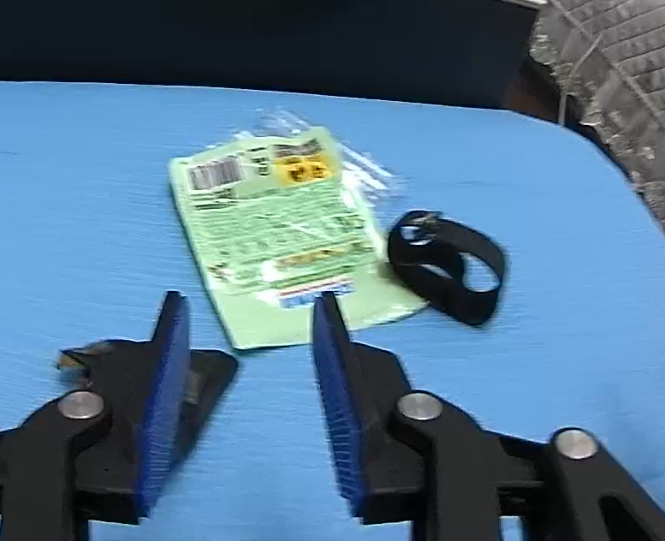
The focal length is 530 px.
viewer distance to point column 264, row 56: 341 mm
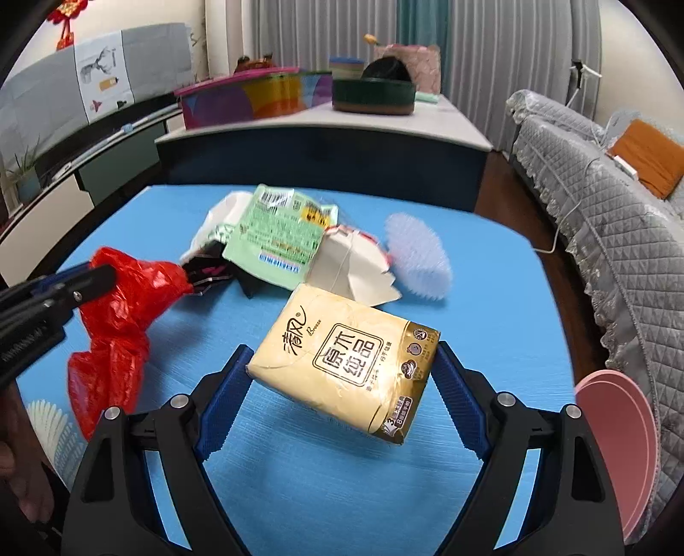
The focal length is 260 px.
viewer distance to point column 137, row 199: 387 mm
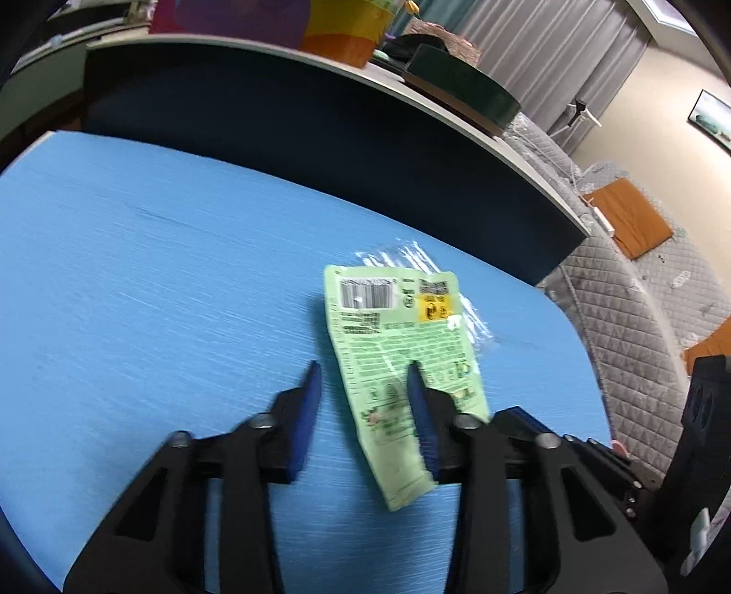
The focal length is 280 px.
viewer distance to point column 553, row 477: 50 mm
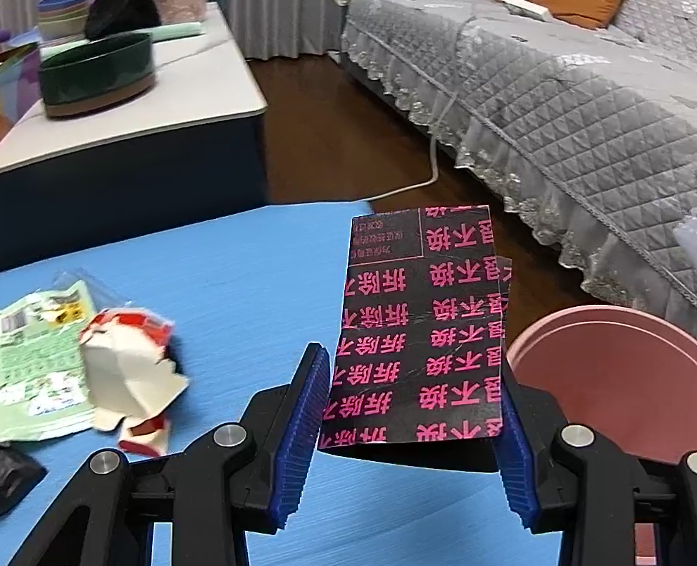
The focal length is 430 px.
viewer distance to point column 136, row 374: 223 mm
